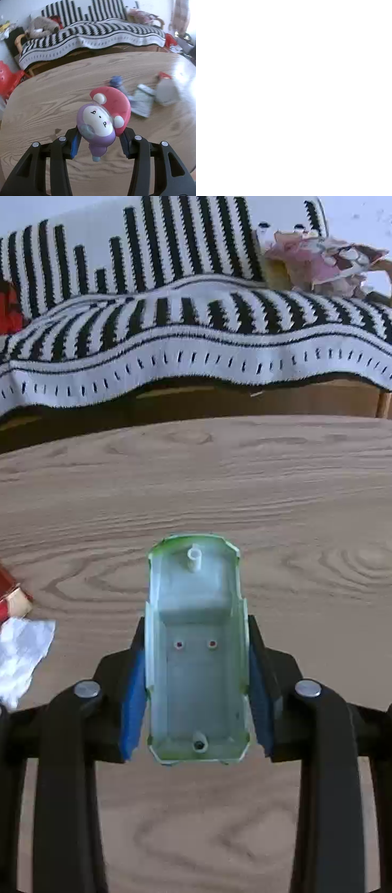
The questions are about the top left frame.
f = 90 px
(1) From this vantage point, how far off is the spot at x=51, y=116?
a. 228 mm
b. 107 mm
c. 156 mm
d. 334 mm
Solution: a
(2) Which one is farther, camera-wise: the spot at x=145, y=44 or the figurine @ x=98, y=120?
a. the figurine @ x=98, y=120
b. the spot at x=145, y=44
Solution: b
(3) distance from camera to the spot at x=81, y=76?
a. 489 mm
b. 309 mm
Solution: b
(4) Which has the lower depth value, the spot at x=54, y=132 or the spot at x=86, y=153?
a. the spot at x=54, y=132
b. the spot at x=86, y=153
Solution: b
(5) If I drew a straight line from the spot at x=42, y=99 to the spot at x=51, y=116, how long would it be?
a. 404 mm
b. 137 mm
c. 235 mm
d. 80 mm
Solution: d
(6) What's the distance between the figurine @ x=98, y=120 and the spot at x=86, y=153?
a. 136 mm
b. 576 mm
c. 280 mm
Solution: a
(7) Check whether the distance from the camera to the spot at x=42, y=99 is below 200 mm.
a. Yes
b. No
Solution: b
